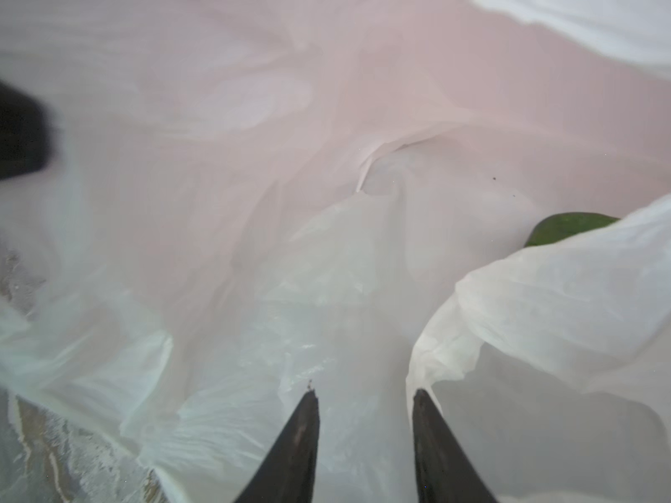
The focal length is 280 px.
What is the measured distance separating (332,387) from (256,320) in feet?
0.244

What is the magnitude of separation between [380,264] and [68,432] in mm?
232

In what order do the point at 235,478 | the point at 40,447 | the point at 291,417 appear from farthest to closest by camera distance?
the point at 40,447, the point at 235,478, the point at 291,417

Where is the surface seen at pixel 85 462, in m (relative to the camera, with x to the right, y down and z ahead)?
(-0.152, 0.121, 0.194)

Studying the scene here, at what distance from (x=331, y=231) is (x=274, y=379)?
0.116m

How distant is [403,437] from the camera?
6.34 inches

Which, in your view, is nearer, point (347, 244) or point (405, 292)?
point (405, 292)

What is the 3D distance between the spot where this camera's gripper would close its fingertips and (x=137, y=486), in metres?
0.169

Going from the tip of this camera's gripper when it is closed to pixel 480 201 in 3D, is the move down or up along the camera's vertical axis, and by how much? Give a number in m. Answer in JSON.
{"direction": "up", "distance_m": 0.088}

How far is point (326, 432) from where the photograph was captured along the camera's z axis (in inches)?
6.75

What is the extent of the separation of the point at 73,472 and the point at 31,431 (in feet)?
0.157

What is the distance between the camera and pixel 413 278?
20.9 cm

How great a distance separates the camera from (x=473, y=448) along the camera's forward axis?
0.495ft

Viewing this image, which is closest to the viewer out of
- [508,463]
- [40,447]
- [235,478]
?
[508,463]

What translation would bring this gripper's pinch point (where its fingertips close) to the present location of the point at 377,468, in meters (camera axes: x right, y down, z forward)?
(0.015, 0.064, 0.062)

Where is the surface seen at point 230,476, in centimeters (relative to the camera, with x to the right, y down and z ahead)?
(-5.9, 12.0, 17.2)

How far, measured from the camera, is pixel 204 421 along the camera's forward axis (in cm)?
19.0

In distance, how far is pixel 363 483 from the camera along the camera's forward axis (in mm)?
155

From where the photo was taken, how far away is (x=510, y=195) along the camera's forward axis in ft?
0.736

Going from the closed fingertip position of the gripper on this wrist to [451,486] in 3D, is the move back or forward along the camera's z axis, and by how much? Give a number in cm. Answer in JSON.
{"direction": "back", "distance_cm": 3.8}

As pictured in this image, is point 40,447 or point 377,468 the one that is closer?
point 377,468

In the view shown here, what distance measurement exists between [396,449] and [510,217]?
0.178 meters

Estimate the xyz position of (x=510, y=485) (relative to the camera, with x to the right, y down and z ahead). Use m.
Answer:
(0.091, 0.113, 0.140)

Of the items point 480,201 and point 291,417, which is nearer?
point 291,417

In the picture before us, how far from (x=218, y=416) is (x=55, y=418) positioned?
0.115 m

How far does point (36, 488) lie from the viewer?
0.192 meters

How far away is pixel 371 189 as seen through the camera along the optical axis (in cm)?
26.0
